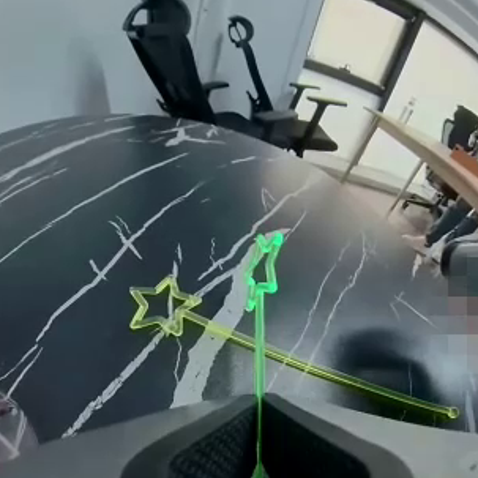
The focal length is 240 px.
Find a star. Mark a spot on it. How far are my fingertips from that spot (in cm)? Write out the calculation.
Where the fingertips would meet: pixel (275, 386), depth ≈ 11.0 cm
Star: pixel (172, 325), depth ≈ 13.9 cm
Forward = object depth - fingertip depth = 13.9 - 11.0 = 2.9 cm
Right of the fingertips ≈ -6.0 cm
Down from the fingertips ≈ -2.3 cm
Straight-line distance = √(forward² + right² + down²) = √(2.9² + (-6.0)² + (-2.3)²) = 7.0 cm
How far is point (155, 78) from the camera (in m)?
0.839
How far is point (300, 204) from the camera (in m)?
0.273
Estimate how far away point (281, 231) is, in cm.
22.7
